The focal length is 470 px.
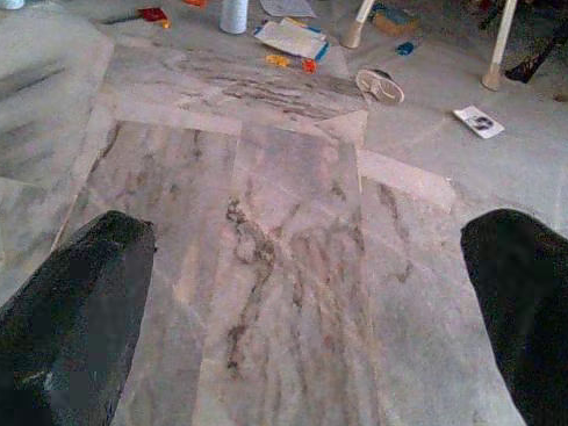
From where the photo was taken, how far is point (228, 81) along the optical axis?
1.324 metres

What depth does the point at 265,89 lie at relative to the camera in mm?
1338

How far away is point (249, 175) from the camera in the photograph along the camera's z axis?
3.626 feet

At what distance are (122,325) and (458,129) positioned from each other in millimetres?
1483

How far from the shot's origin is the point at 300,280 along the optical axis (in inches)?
37.45

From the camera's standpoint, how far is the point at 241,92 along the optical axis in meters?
1.306

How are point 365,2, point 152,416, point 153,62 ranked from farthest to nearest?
point 365,2 → point 153,62 → point 152,416

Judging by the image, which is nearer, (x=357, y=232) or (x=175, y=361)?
(x=175, y=361)

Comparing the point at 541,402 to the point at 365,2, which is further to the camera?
the point at 365,2

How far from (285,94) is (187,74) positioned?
27.9 cm

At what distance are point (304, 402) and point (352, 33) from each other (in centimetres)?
125.3

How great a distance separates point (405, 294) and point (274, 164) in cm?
42.8

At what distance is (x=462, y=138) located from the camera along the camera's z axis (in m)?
1.405

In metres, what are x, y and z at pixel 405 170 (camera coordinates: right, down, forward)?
(0.321, -0.113, 1.246)

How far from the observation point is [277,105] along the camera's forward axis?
4.285ft

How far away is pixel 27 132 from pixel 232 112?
0.492 meters

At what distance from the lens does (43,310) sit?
0.064 meters

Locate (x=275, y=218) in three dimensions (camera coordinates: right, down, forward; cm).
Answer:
(-1.7, 1.3, 103.9)

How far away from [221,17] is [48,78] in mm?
573

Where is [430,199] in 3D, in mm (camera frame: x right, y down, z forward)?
(368, -35, 1192)

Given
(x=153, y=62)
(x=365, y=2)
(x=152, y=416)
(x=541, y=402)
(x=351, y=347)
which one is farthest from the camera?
(x=365, y=2)

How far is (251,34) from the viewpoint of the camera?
1.519 m

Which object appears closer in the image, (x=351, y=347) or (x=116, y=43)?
(x=351, y=347)
